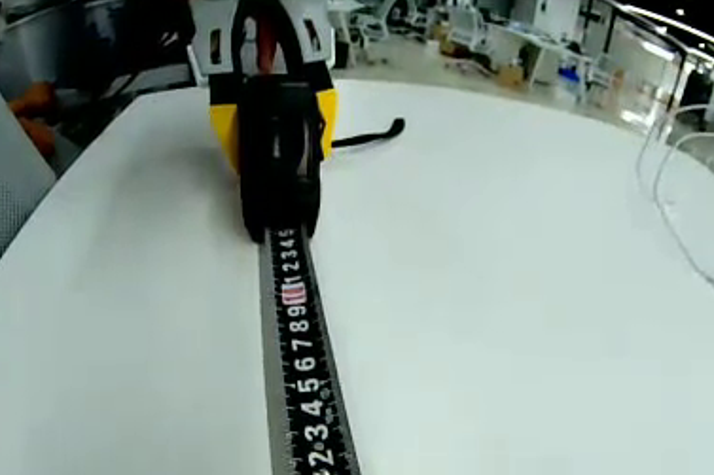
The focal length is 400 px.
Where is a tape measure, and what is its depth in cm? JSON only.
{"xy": [309, 421], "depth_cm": 13.8}
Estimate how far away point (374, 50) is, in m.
3.947
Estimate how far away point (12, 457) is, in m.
0.121
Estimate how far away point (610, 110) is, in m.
3.464
